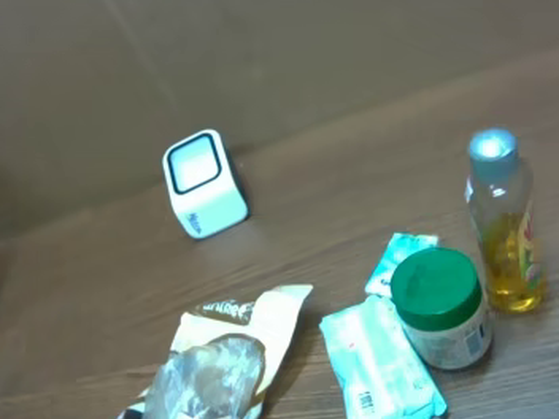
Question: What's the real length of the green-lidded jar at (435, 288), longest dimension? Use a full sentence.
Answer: At full length, the green-lidded jar at (435, 288) measures close to 9.9 cm.

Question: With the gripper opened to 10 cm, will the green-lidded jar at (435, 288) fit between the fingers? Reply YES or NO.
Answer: YES

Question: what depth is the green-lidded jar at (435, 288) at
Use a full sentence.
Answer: The z-distance from the camera to the green-lidded jar at (435, 288) is 38.6 cm.

